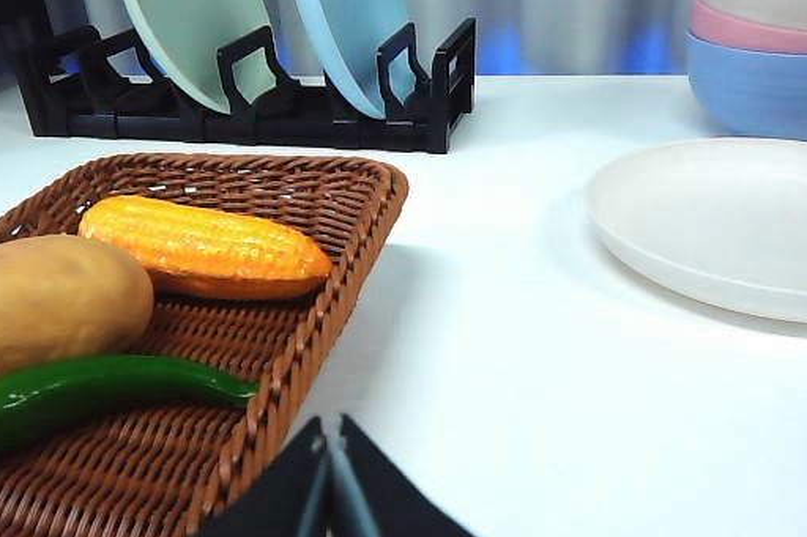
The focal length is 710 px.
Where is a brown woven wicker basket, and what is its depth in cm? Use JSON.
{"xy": [126, 484], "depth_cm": 25.6}
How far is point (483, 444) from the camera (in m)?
0.28
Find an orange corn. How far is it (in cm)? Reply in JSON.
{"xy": [197, 251], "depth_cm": 34.0}
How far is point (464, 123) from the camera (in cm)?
62.3
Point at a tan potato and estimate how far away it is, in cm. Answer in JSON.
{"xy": [37, 299], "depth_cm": 27.6}
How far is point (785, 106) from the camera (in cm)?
47.7
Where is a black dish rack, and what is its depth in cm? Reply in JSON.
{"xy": [85, 101], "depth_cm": 68.8}
